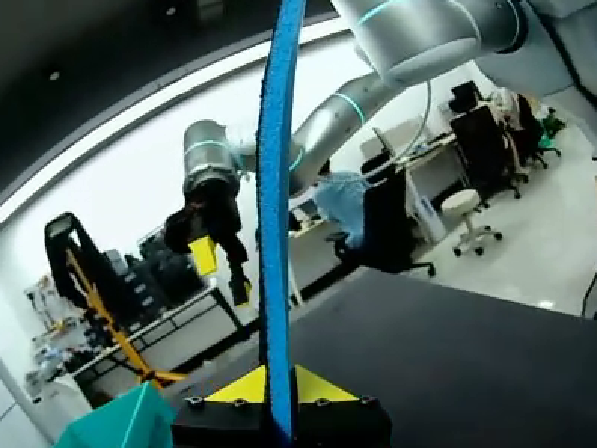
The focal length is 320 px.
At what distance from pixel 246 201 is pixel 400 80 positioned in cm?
284.2

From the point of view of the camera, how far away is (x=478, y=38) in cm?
30.3

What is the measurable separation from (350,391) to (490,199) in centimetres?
329.2

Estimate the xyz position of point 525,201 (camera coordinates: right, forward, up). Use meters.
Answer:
(2.156, 2.470, 0.254)

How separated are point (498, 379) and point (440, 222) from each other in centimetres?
285.9

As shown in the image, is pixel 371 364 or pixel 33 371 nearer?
pixel 371 364

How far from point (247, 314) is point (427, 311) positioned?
2675 mm

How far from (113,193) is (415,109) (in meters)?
3.681

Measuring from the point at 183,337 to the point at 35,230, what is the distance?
204.3 cm

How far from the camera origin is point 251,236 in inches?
121.49

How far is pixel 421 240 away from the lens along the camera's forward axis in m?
3.096

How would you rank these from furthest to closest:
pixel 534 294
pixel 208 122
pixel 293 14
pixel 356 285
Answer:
1. pixel 534 294
2. pixel 356 285
3. pixel 208 122
4. pixel 293 14

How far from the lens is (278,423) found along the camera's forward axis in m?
0.083

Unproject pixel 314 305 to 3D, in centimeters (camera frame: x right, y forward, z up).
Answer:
(4.9, 94.3, -24.5)

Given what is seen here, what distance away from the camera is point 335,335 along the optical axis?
0.699 m

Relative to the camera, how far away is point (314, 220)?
2849 mm

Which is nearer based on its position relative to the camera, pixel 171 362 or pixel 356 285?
pixel 356 285

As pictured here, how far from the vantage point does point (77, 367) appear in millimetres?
2286

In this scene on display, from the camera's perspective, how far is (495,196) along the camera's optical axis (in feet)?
9.909

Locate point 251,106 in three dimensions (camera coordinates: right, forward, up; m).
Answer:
(-0.494, 3.227, 1.263)

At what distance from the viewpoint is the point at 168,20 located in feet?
8.719

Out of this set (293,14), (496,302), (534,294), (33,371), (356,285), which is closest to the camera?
(293,14)

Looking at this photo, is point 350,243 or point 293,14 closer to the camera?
point 293,14
